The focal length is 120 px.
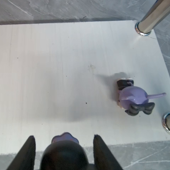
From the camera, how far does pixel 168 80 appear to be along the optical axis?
0.737 ft

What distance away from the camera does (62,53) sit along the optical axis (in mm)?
200

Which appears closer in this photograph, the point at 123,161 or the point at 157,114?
the point at 157,114

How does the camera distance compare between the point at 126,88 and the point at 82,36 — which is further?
the point at 82,36

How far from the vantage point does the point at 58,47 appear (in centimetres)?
20.0

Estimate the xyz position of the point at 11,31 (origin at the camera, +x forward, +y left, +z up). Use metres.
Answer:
(0.190, 0.133, 0.090)

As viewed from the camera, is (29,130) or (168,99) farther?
(168,99)

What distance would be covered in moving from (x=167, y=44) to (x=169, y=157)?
237 mm

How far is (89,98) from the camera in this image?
0.627ft

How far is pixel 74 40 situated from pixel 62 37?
0.022 m

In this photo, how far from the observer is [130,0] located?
34.8cm

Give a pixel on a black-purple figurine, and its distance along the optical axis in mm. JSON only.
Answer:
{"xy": [63, 156], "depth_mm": 82}

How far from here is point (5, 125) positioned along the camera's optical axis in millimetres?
158

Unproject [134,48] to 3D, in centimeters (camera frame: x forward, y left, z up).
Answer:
(22.9, -8.7, 6.3)

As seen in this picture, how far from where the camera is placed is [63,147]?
86 mm

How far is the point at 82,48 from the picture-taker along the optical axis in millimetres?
209

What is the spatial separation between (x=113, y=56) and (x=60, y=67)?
0.094 metres

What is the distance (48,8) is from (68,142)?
0.318 meters
